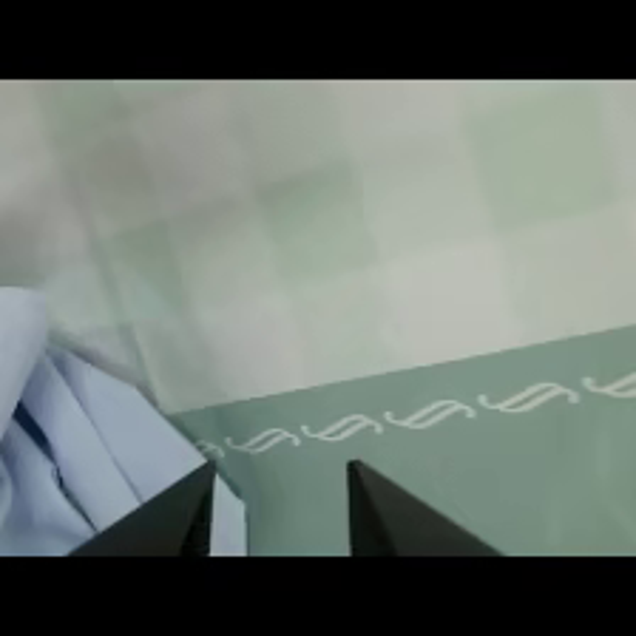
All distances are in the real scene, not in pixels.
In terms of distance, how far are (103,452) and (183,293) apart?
0.267 feet

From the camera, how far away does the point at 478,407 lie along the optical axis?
242 millimetres

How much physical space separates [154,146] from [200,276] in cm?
5.4

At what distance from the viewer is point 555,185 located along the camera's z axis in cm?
21.4

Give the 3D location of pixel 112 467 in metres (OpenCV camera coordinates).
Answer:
(-0.073, 0.051, 0.290)

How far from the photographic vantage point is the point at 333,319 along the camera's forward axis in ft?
0.82

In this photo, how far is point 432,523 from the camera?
0.15 m

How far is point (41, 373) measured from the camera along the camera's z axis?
0.28 m

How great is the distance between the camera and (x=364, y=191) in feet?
0.77

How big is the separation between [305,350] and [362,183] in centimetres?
6.8

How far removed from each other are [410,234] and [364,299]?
0.03 meters

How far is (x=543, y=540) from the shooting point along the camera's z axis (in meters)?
0.25

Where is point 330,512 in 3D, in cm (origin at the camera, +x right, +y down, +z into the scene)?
(2.3, 6.8, 27.6)

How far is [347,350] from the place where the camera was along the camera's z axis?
0.830 ft

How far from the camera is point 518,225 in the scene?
22.1cm

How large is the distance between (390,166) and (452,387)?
8.4 centimetres

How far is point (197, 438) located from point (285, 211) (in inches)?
4.25

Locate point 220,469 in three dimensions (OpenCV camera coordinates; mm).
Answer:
(-25, 52, 289)
